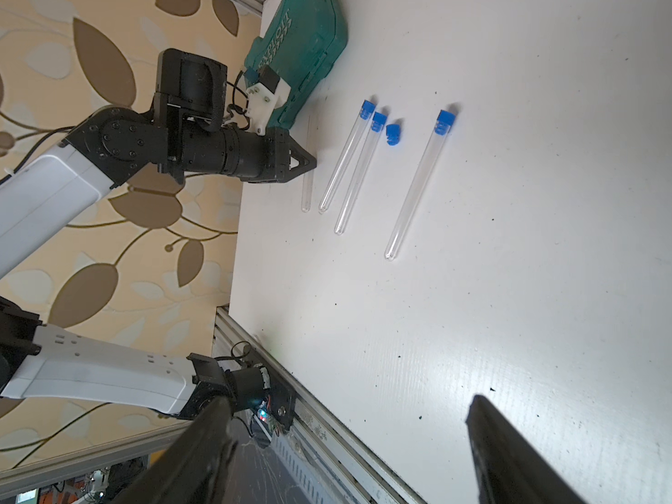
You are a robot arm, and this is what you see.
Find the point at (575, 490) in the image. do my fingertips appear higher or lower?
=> Higher.
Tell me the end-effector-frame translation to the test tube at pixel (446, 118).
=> Right by 10.1 cm, up by 5.3 cm, forward by 26.3 cm.
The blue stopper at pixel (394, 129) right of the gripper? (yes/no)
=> Yes.
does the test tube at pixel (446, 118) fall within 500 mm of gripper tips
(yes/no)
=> Yes.
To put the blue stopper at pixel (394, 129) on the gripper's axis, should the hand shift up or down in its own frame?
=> Up.
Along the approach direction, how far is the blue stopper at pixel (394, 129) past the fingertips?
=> Approximately 31.7 cm.
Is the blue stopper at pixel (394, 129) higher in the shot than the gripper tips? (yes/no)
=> Yes.
